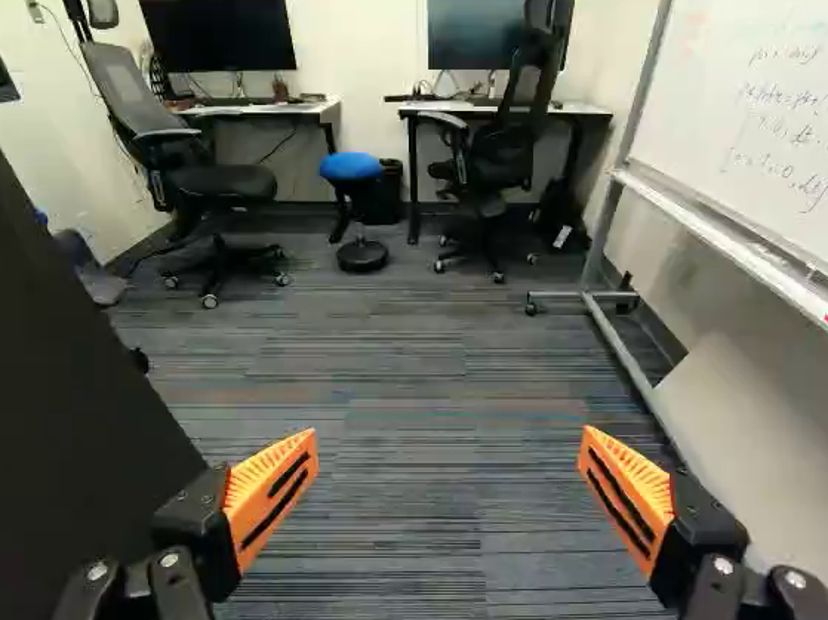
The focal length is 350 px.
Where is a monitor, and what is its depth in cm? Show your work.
Location: (224, 31)
Edge pixels: (150, 34), (290, 32)
Span in pixels = √((290 - 150)² + (34 - 32)²) = 140 px
True span ≈ 80.7 cm
Depth = focal length × true span / span in pixels = 350 × 80.7 / 140 = 201.8 cm
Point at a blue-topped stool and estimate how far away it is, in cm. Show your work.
Location: (356, 172)
Edge pixels: (350, 153), (366, 271)
Span in pixels = √((366 - 350)² + (271 - 153)²) = 119 px
True span ≈ 62.0 cm
Depth = focal length × true span / span in pixels = 350 × 62.0 / 119 = 182.4 cm
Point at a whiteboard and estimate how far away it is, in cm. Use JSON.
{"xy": [770, 116], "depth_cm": 75.7}
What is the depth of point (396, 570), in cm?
91.1
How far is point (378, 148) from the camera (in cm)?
258.7
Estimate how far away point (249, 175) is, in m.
1.763
